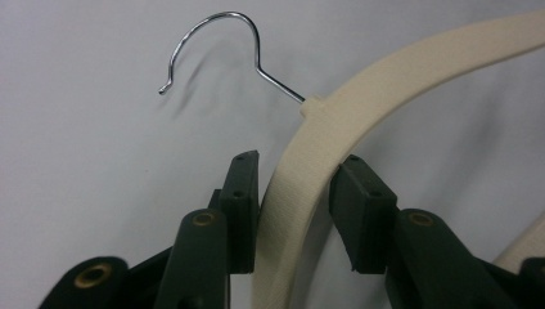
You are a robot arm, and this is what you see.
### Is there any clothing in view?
No, there is no clothing in view.

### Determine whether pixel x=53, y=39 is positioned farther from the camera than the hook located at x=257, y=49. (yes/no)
yes

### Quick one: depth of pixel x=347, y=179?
roughly 0.080 m

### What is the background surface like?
It is a plain, pale grey or white surface.

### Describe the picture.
A pale, curved hanger with a shiny metal hook sits between the black fingers of a gripper against a plain light surface.

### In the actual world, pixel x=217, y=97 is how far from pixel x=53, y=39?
roughly 0.131 m

